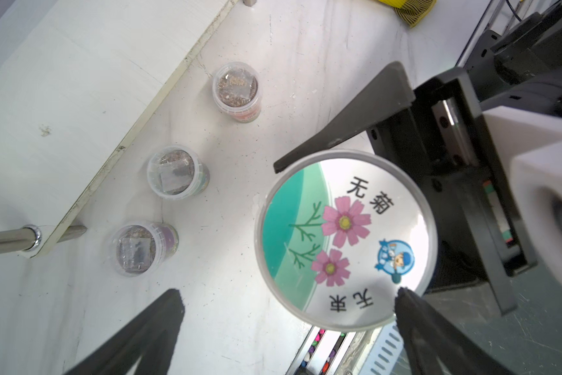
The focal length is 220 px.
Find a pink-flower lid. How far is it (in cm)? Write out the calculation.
Location: (345, 238)
Endpoints: (255, 240), (436, 240)
Apparent size = 436 − 255 = 181 px
Real size ≈ 8.2 cm
Depth = focal length × real size ÷ apparent size = 220 × 8.2 ÷ 181 = 10.0 cm
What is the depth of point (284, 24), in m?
0.39
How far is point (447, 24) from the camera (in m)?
0.39
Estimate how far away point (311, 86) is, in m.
0.37
